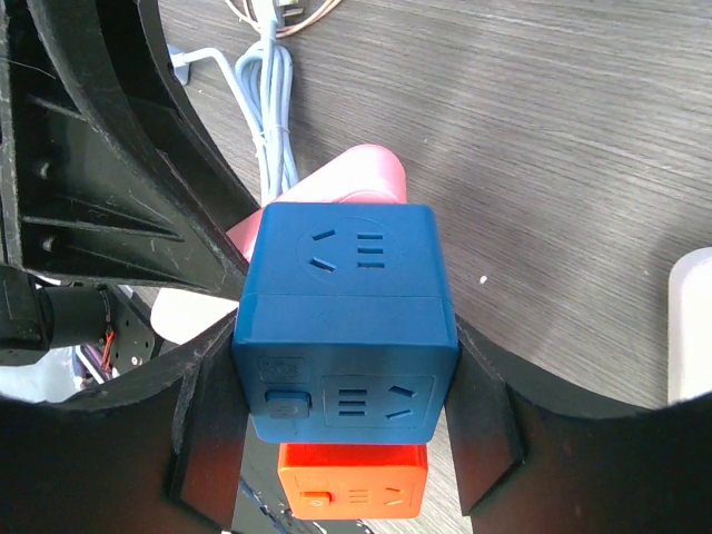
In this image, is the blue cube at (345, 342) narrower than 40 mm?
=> No
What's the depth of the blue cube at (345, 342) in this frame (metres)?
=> 0.107 m
